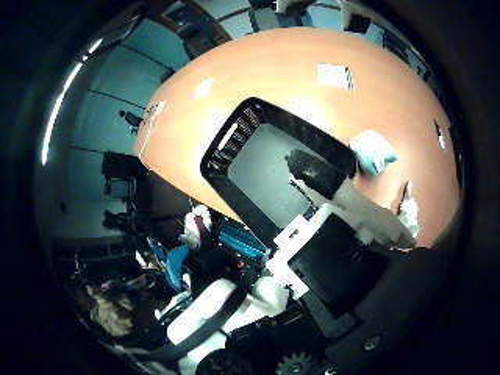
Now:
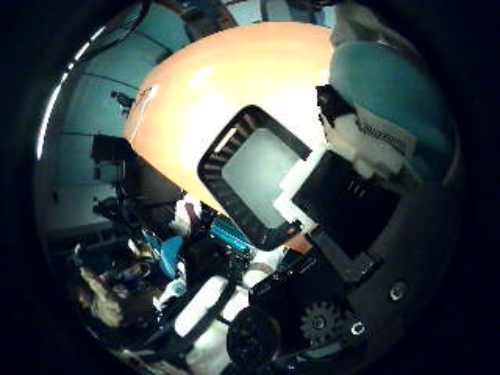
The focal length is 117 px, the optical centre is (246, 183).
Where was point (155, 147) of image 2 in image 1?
[163, 158]
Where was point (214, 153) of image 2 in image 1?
[217, 152]
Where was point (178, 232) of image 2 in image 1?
[187, 245]
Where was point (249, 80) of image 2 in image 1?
[248, 84]
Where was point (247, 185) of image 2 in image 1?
[254, 183]
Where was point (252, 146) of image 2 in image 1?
[256, 142]
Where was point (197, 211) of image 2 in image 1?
[207, 223]
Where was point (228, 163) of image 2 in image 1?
[233, 162]
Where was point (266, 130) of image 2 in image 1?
[270, 125]
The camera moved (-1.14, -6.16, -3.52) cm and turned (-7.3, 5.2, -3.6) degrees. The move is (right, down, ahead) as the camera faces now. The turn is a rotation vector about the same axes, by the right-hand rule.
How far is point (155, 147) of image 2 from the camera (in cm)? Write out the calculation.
Same point in image 1: (163, 158)
Lens distortion: too large to triangulate
Estimated depth ≈ 73.8 cm
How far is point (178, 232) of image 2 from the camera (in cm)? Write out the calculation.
Same point in image 1: (187, 245)
Lens distortion: too large to triangulate
Estimated depth ≈ 120.2 cm
